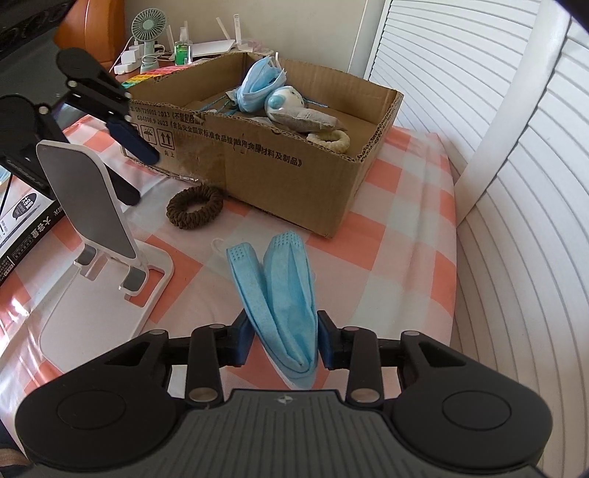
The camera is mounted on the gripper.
1. What depth would a depth sensor at the camera report for the white phone stand at (x=110, y=235), in inches?
5.3
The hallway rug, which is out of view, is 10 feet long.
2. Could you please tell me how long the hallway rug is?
The hallway rug is 10 feet long.
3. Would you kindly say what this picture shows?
The picture shows a black gripper holding a blue face mask over a checkered tablecloth, with an open cardboard box and a few small items around it.
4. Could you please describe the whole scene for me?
A black gripper holds a folded blue face mask above a table covered with a pink and white checkered cloth. Nearby are an open cardboard box with another blue mask and some small items inside, a brown hair tie and a pale phone or tablet stand. Part of another black robotic device is at the left, a small green fan stands in the background, and white louvered panels are on the right.
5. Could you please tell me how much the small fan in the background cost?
I'm sorry, but I can't tell its price from the photo.
6. Does the spot at pixel (x=99, y=244) lie beyond 10 inches of the camera?
No
7. Identify the one closer to the camera: the spot at pixel (x=423, y=188) or the router at (x=217, y=44).
spot at pixel (x=423, y=188)
8. What's the z-distance of the green bottle at (x=182, y=50) from the camera, in inches?
23.3
